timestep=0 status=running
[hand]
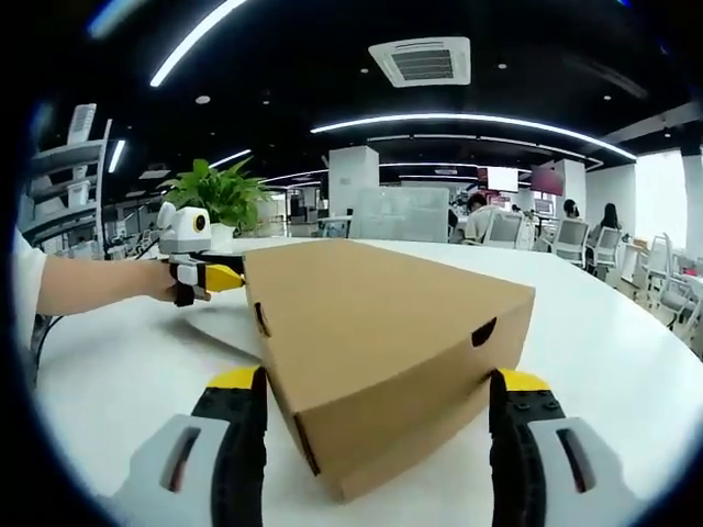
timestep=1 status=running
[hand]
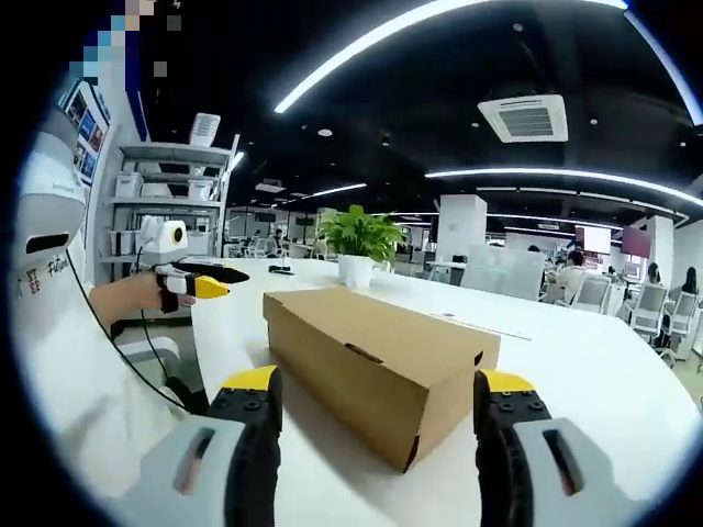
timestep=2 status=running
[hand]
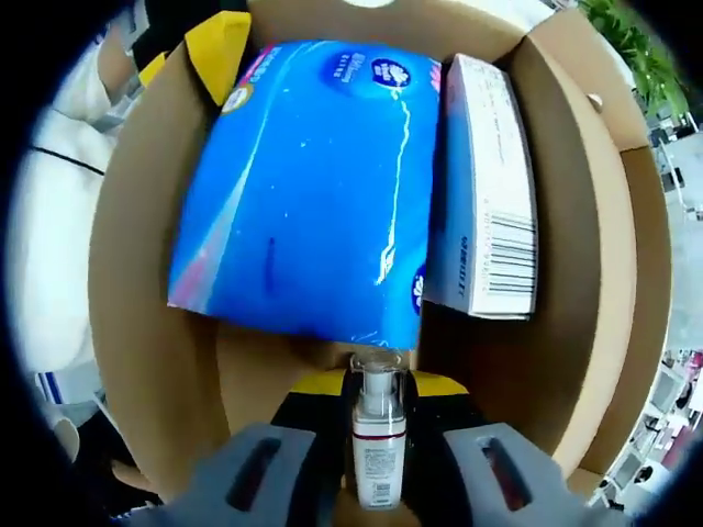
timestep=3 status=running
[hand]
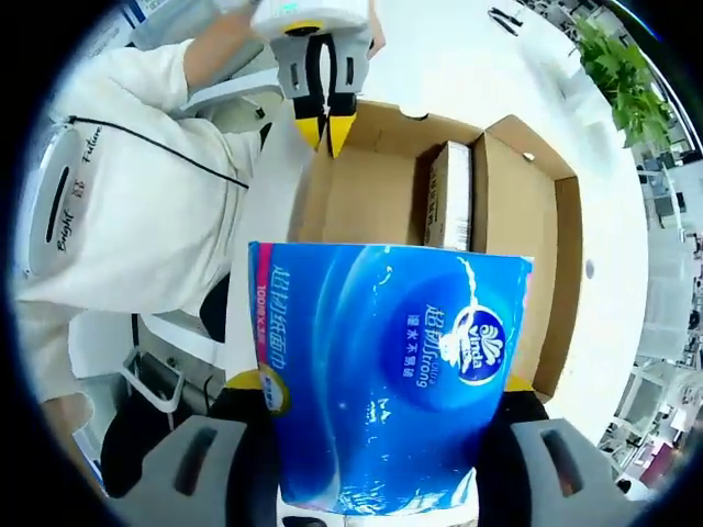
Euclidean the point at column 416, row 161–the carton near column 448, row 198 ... 98 millimeters
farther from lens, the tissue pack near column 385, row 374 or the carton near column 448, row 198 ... The carton
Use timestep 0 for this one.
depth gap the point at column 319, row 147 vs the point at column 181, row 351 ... 4527 millimeters
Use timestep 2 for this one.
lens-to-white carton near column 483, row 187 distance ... 65 millimeters
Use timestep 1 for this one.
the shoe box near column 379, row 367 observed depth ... 156 millimeters
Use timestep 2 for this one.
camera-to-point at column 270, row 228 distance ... 65 millimeters
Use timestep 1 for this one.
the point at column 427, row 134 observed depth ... 2892 millimeters
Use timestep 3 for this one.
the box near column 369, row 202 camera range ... 264 millimeters
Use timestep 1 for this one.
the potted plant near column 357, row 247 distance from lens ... 909 millimeters
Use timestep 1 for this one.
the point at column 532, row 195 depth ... 4207 millimeters
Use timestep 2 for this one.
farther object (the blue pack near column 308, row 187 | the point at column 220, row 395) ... The point at column 220, row 395
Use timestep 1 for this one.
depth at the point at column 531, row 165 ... 2901 millimeters
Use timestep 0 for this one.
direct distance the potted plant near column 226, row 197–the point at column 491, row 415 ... 740 millimeters
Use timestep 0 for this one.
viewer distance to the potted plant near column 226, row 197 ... 570 millimeters
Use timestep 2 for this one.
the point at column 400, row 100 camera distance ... 71 millimeters
